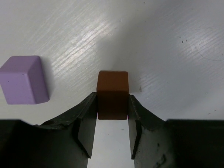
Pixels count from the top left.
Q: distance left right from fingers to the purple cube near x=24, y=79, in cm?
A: Roughly 7.9 centimeters left.
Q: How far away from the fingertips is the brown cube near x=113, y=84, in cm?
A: 1.9 centimeters.
